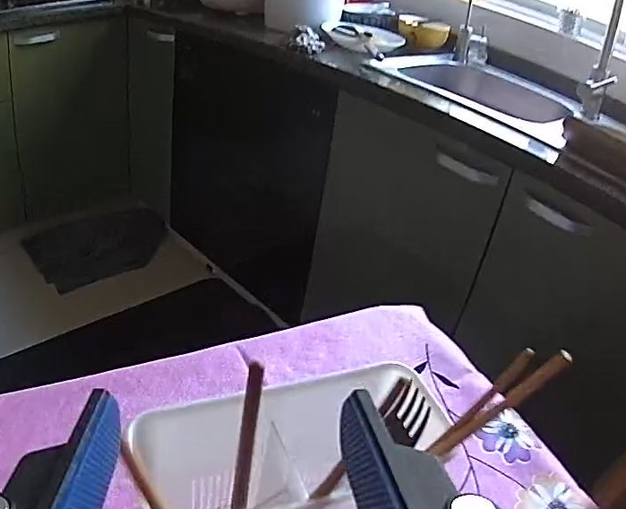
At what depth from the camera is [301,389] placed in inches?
10.17

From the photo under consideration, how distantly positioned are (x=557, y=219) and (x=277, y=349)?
0.556 m

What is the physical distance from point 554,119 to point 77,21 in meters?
1.347

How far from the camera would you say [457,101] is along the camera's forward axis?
98.2cm

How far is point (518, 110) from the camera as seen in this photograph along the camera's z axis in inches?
47.28

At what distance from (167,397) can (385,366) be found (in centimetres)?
22.7

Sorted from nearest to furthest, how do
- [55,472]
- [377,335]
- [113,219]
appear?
1. [55,472]
2. [377,335]
3. [113,219]

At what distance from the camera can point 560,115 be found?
1.163m

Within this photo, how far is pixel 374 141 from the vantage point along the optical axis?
3.492 feet

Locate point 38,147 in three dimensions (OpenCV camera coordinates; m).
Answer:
(-0.858, -0.348, 1.565)

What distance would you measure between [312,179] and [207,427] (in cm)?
102.5

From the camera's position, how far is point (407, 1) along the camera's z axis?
1508 mm

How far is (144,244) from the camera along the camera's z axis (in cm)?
178.7

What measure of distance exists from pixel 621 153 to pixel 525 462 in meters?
0.585

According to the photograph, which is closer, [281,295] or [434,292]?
[434,292]

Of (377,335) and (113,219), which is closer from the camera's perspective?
(377,335)

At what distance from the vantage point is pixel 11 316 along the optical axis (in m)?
1.427

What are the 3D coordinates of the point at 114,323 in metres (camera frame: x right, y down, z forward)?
(-0.561, 0.197, 1.484)

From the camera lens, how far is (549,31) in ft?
4.105

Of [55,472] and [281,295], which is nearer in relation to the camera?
[55,472]

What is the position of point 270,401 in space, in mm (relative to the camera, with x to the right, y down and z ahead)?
(-19, 69, 253)

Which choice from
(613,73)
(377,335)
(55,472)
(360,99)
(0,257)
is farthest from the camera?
(0,257)

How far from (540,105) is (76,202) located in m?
1.490
